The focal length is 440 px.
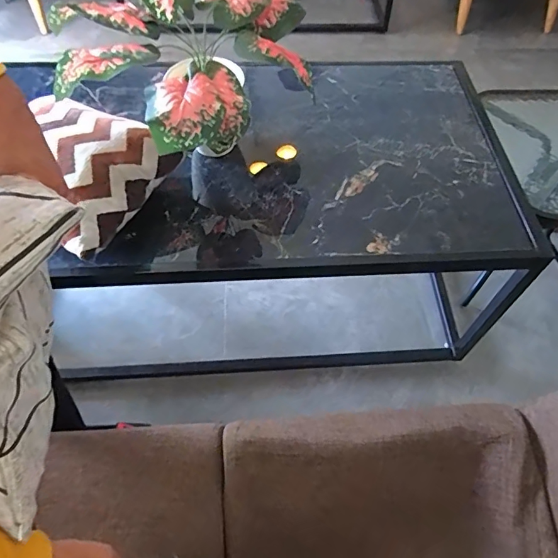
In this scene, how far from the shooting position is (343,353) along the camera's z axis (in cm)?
119.8

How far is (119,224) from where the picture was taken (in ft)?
2.408

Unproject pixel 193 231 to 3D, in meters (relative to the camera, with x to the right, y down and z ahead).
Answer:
(-0.159, -0.091, 0.829)

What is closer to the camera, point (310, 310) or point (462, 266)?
point (462, 266)

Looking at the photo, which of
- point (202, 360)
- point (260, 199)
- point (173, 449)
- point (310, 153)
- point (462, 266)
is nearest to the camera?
point (173, 449)

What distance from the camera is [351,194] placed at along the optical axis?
86.5cm

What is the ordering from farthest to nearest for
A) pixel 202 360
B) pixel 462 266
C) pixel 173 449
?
1. pixel 202 360
2. pixel 462 266
3. pixel 173 449

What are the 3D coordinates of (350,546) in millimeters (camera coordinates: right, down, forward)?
(113, 419, 689)

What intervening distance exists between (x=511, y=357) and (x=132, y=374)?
104.5 cm

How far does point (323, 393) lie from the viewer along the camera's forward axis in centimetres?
117.6

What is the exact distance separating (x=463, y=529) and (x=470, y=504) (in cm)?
3.8

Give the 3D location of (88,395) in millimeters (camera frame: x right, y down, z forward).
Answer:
(-488, 298, 1163)

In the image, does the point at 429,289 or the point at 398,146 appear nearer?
the point at 398,146

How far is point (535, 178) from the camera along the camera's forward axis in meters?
0.906

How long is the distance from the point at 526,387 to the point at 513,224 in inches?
19.84

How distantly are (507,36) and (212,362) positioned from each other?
214.6 cm

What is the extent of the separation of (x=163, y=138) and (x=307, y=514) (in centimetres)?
60.8

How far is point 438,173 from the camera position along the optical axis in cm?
89.1

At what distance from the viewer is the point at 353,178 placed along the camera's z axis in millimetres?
889

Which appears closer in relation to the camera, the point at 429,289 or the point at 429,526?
the point at 429,526

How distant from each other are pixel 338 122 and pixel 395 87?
0.200 metres

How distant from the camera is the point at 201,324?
1278 mm

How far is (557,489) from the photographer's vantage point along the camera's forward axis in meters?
0.631
